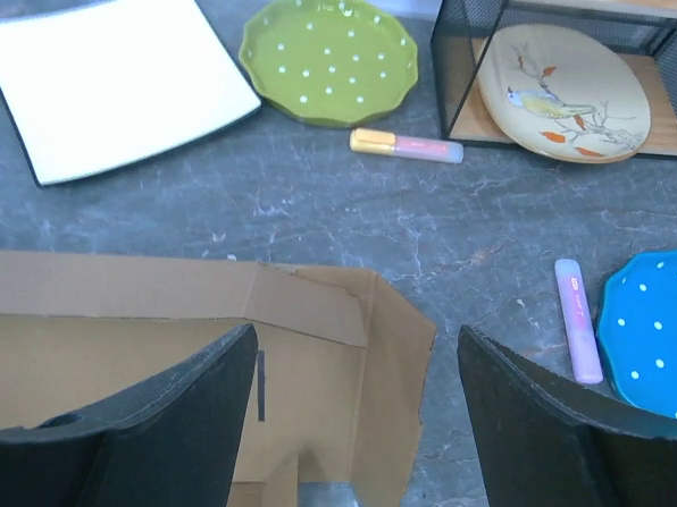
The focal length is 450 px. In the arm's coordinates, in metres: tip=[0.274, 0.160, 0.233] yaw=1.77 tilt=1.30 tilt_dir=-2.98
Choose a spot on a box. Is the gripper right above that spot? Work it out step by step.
Box: at (344, 391)
Going straight down, the gripper lands at: (330, 408)
Offset right in the image ≈ 0.009 m
Offset up in the image ≈ 0.009 m
Image right, in the arm's axes = (cos(yaw), sin(yaw)) = (cos(1.77), sin(1.77)) = (-0.198, 0.980)
Image up, in the arm's axes = (-sin(yaw), cos(yaw)) = (-0.980, -0.198)
Move = offset right × image right + offset up × image up = 0.009 × (-0.198, 0.980) + 0.009 × (-0.980, -0.198) = (-0.011, 0.007) m
New position = tip + move = (0.274, 0.160) + (-0.011, 0.007) = (0.263, 0.167) m
Length of the move = √((-0.011)² + 0.007²) = 0.013 m
Lined up (within 0.02 m)? 0.013 < 0.02, so yes
